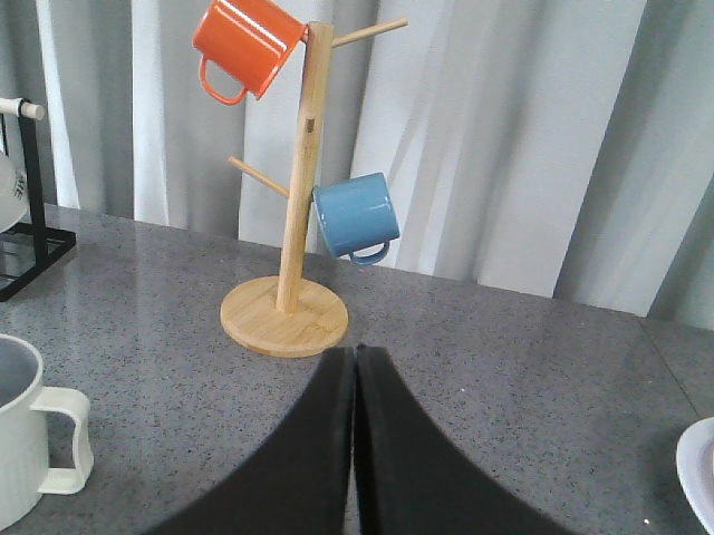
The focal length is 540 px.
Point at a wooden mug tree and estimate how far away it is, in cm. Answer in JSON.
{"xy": [283, 314], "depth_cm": 55.7}
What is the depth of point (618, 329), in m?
0.658
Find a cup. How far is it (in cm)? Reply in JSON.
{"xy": [28, 478], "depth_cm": 33.4}
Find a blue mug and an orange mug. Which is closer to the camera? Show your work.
Blue mug: pixel (355, 211), depth ≈ 49.0 cm
Orange mug: pixel (249, 38), depth ≈ 43.0 cm
Compare the depths: 43.0 < 49.0
Closer to the camera: orange mug
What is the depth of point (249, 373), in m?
0.489
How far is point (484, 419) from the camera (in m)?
0.486
